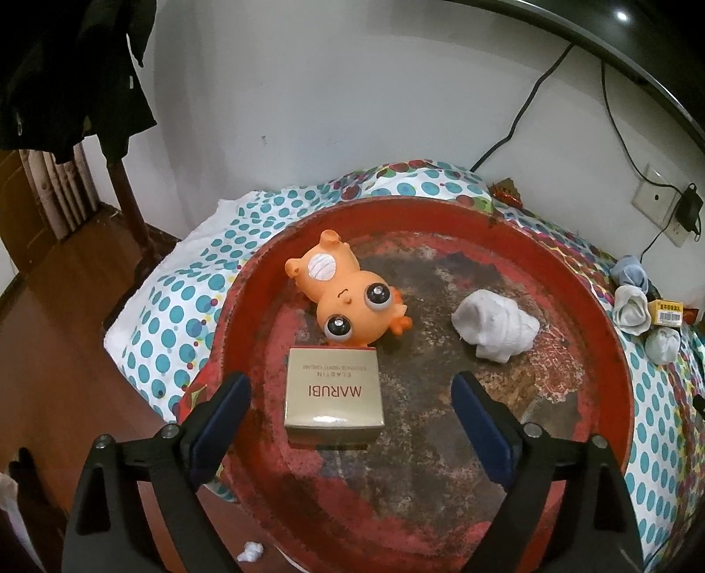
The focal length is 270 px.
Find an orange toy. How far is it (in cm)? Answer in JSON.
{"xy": [358, 305], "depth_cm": 15.5}
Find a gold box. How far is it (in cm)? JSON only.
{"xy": [334, 395], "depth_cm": 11.4}
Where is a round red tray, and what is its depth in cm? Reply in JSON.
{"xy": [412, 502], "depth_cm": 11.6}
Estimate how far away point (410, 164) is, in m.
0.351
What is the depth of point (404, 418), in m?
0.151
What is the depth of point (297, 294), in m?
0.209
